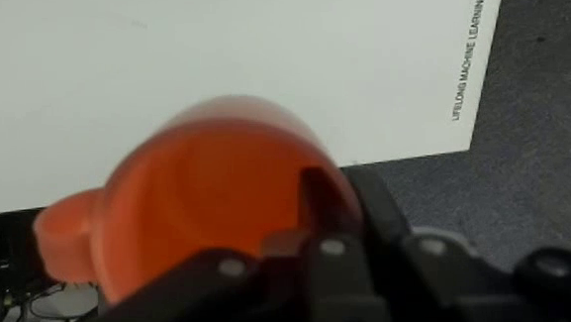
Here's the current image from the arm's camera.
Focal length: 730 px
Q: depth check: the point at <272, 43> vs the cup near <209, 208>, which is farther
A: Looks like the point at <272, 43>.
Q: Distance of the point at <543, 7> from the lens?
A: 149.5 cm.
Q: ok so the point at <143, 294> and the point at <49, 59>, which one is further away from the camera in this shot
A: The point at <49, 59>, by depth.
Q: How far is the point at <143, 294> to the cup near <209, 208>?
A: About 7.0 cm.
